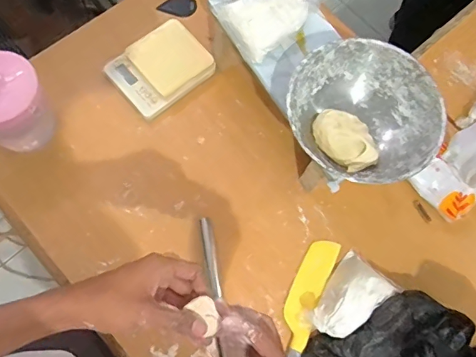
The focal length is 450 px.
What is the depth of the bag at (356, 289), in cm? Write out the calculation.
Endpoints: (371, 266), (320, 332)
Actual size ≈ 13.5 cm
Apparent size = sqrt((371 - 320)^2 + (332 - 266)^2) = 83 px
Distance from the camera = focal length * actual size / apparent size = 450 * 13.5 / 83 = 73.2 cm
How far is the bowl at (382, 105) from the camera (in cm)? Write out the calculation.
Endpoints: (286, 111), (446, 111)
Actual size ≈ 23.3 cm
Apparent size = 446 - 286 = 160 px
Distance from the camera = focal length * actual size / apparent size = 450 * 23.3 / 160 = 65.5 cm
